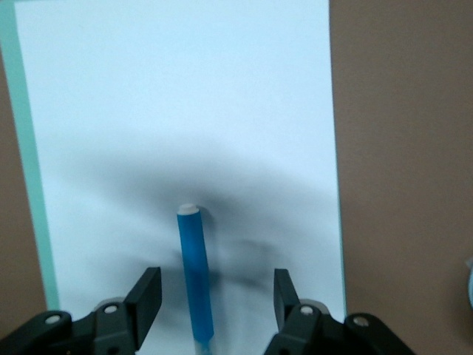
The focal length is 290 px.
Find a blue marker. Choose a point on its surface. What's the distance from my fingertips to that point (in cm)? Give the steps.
Where the fingertips would meet: at (219, 283), depth ≈ 16.4 cm
Blue marker: at (189, 221), depth ≈ 19.5 cm
Forward = object depth − fingertip depth = 19.5 − 16.4 = 3.1 cm
Right of the fingertips ≈ -2.2 cm
Down from the fingertips ≈ -3.1 cm
Distance = √(forward² + right² + down²) = √(3.1² + (-2.2)² + (-3.1)²) = 4.9 cm
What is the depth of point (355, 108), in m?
0.204
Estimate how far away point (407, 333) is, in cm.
22.2
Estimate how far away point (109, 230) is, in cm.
20.6
